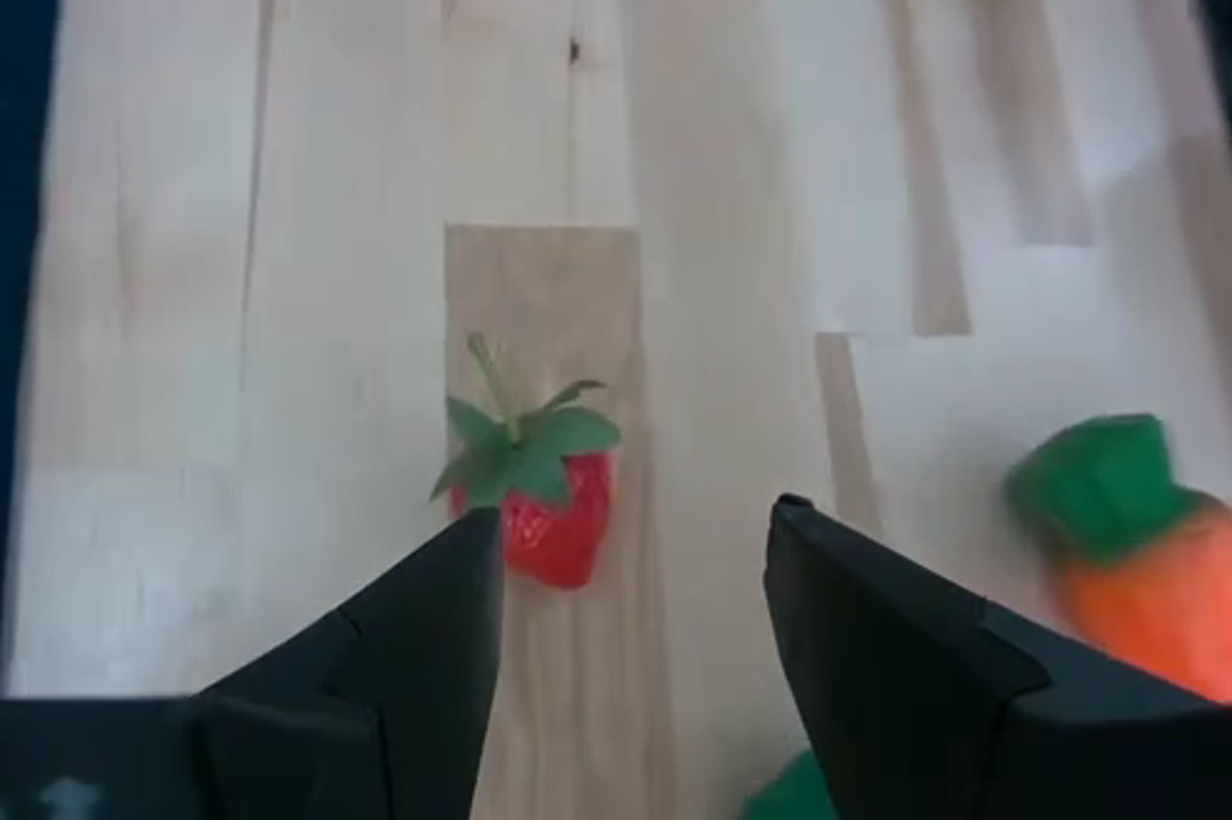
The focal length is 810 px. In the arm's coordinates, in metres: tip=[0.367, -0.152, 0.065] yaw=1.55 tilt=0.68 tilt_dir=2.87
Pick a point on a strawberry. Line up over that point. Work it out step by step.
Strawberry: pixel (546, 491)
Spot straight below the gripper: (558, 574)
Offset right in the image ≈ -0.004 m
Offset up in the image ≈ 0.014 m
Image right, in the arm's axes = (cos(yaw), sin(yaw)) = (cos(1.55), sin(1.55)) = (0.021, 1.000)
Image up, in the arm's axes = (-sin(yaw), cos(yaw)) = (-1.000, 0.021)
Move = offset right × image right + offset up × image up = -0.004 × (0.021, 1.000) + 0.014 × (-1.000, 0.021) = (-0.014, -0.004) m
New position = tip + move = (0.367, -0.152) + (-0.014, -0.004) = (0.353, -0.156) m
Distance to move = √((-0.014)² + (-0.004)²) = 0.015 m
Lined up before moving (within 0.02 m)? 0.015 < 0.02, so yes
